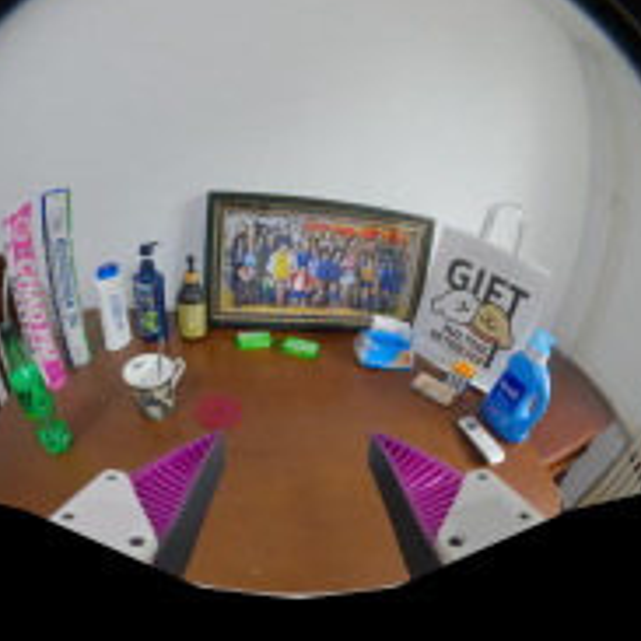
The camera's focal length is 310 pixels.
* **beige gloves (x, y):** no beige gloves visible
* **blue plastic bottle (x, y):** 523,390
